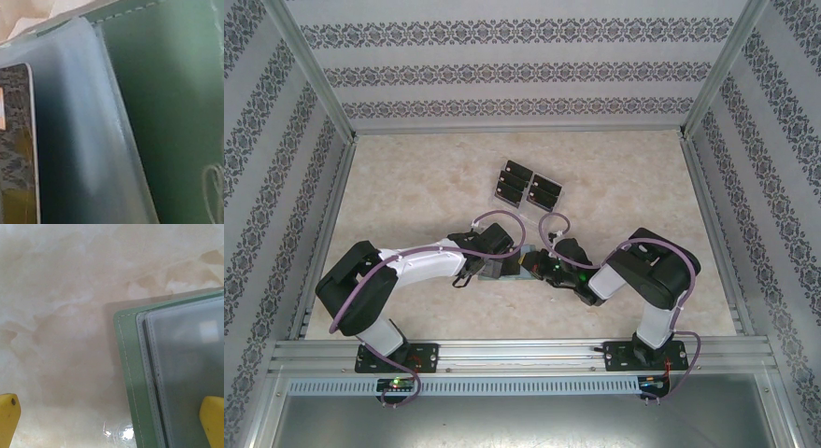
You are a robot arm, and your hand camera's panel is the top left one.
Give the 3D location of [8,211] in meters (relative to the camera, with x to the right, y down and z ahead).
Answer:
(-0.026, 0.025, 0.109)

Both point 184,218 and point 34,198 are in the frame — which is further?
point 34,198

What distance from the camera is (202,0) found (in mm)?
72

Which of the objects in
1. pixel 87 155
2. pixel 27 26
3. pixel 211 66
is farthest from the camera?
pixel 27 26

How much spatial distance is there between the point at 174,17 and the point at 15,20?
0.220 feet

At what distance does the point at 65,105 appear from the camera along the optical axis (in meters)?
0.097

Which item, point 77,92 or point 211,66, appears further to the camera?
point 77,92

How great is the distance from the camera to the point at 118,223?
8.8 cm

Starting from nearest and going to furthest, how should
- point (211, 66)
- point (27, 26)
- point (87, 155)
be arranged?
1. point (211, 66)
2. point (87, 155)
3. point (27, 26)

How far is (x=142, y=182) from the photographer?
84 millimetres

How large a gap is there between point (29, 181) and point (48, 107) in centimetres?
1.8

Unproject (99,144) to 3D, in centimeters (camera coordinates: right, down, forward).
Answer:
(-0.3, 0.7, 9.1)

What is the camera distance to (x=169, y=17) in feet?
0.254

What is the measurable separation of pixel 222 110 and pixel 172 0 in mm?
21

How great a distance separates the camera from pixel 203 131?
73mm

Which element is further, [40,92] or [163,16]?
[40,92]

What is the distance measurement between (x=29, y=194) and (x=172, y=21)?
5.1 centimetres

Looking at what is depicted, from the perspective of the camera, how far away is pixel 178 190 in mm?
79

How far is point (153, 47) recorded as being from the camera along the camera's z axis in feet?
0.266

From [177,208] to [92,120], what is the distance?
0.024 metres

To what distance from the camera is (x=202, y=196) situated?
0.243ft

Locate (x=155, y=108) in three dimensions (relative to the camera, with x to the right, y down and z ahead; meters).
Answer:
(0.008, -0.001, 0.082)
